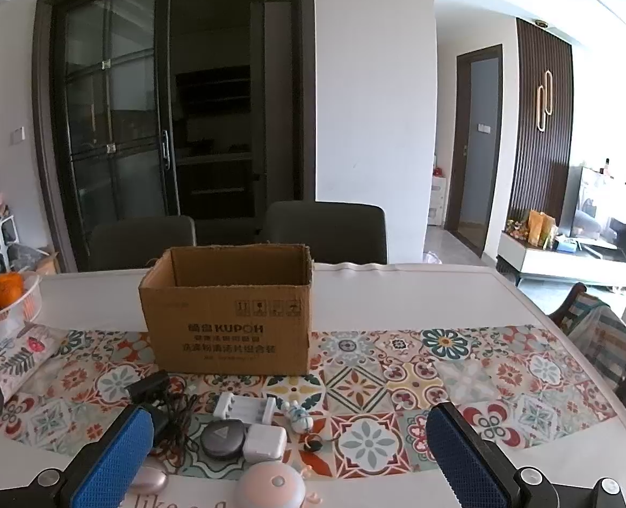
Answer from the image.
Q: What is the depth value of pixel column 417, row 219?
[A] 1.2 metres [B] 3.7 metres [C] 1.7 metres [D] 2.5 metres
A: [C]
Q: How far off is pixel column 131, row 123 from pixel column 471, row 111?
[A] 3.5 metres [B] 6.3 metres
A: [A]
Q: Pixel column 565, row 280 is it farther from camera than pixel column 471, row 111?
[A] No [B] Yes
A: [A]
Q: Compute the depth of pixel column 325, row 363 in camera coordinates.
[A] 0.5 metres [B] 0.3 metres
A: [A]
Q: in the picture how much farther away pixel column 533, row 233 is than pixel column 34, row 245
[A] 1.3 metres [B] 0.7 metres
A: [B]
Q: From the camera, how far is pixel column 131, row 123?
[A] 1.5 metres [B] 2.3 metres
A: [A]
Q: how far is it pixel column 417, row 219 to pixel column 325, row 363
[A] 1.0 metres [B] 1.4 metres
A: [B]
